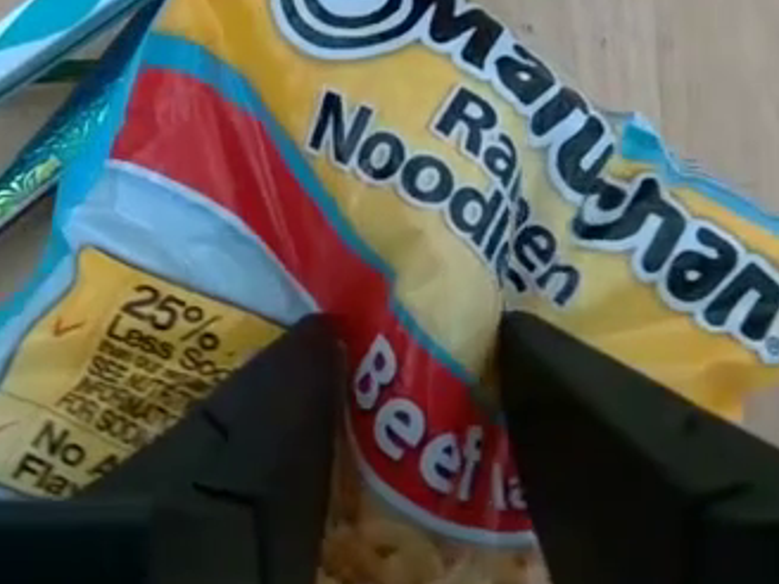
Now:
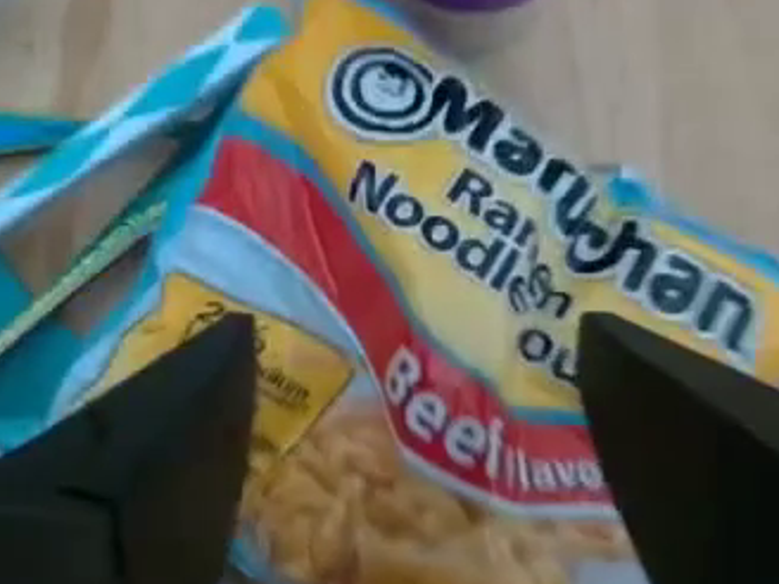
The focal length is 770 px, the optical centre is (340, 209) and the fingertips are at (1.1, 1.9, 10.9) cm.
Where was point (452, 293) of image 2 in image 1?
[441, 263]
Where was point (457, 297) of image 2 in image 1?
[446, 269]
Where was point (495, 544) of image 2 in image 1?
out of view
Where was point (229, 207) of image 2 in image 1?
[153, 161]
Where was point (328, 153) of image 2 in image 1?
[280, 82]
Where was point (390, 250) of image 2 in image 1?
[362, 209]
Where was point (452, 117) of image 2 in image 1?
[439, 24]
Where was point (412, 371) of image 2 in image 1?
[387, 370]
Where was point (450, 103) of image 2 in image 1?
[435, 6]
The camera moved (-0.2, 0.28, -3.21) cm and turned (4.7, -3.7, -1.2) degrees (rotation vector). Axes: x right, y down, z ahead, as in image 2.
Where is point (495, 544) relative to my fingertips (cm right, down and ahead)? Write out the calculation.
In image 1: out of view, so can't triangulate
Depth by eye ≈ 12.0 cm
Right of the camera = (x − centre x) × depth ÷ focal length = (495 − 340) × 12.0 ÷ 770 = 2.4 cm
Down from the camera = (y − centre y) × depth ÷ focal length = (544 − 209) × 12.0 ÷ 770 = 5.2 cm
Offset = (right, down, depth) − fingertips = (2.4, 5.2, 12.0) − (1.1, 1.9, 10.9) = (1.3, 3.3, 1.1) cm
Between the fingers? no
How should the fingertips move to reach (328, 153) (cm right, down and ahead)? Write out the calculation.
In image 1: (280, 82)
Lens distortion: small
Corrected for the turn = (280, 82) rotated by (-4.7, 3.7, 1.2) degrees = (332, 146)
Disparity in y = 146 − 153 = -7 px, too small to triangulate
Depth by eye ≈ 14.1 cm
Right of the camera = (x − centre x) × depth ÷ focal length = (328 − 340) × 14.1 ÷ 770 = -0.2 cm
Down from the camera = (y − centre y) × depth ÷ focal length = (153 − 209) × 14.1 ÷ 770 = -1.0 cm
Offset = (right, down, depth) − fingertips = (-0.2, -1.0, 14.1) − (1.1, 1.9, 10.9) = (-1.3, -2.9, 3.2) cm
Between the fingers? no
